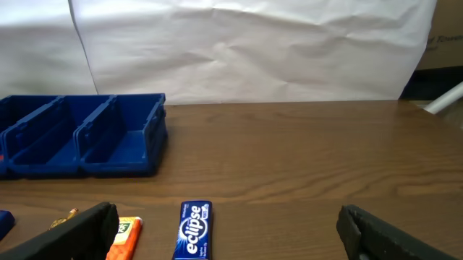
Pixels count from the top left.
Prompt: The blue mint box near (x=195, y=235) - up or down from the gripper axis in the wrist image?
Response: Down

Prompt: Is the blue mint box near (x=195, y=235) on the left or right of the gripper as seen in the photo?
Response: Left

Prompt: Suppose you drive the end effector forward by 20 cm. Would you still come up short of the blue mint box near (x=195, y=235)? Yes or no?
Response: No

